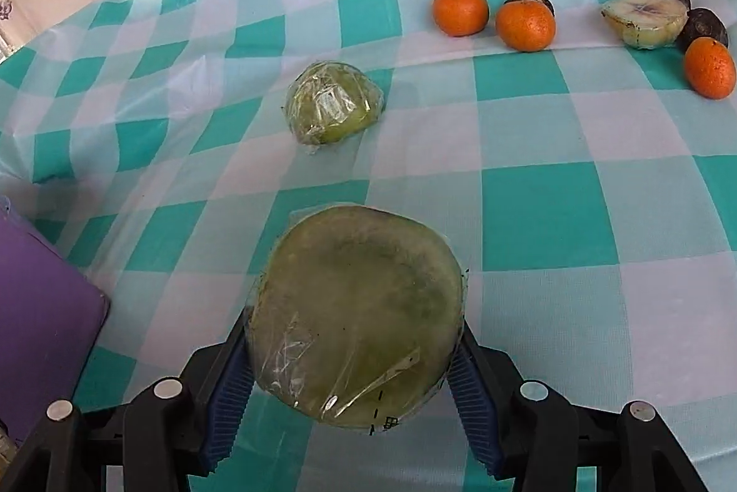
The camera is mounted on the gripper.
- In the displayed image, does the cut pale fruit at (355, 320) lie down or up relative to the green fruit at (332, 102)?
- down
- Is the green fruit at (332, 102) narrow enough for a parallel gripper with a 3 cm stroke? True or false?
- false
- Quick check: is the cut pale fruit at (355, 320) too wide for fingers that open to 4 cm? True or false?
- true
